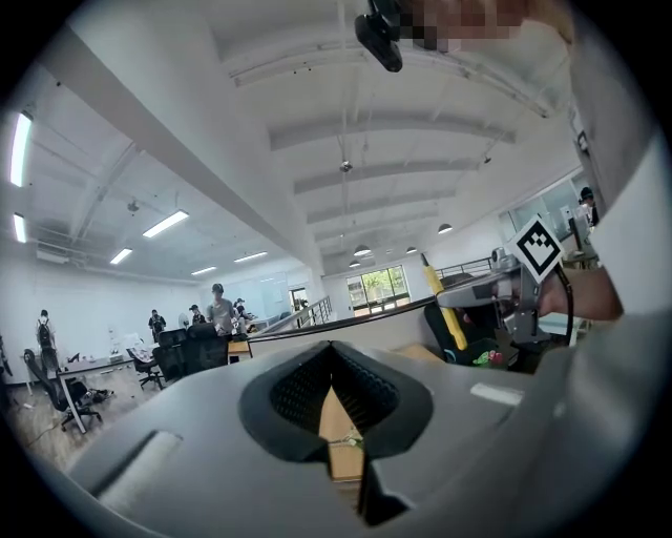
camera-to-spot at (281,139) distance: 2.04 metres
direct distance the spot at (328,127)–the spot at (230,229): 3.87 metres
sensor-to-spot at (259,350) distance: 1.08 metres
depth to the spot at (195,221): 3.18 metres
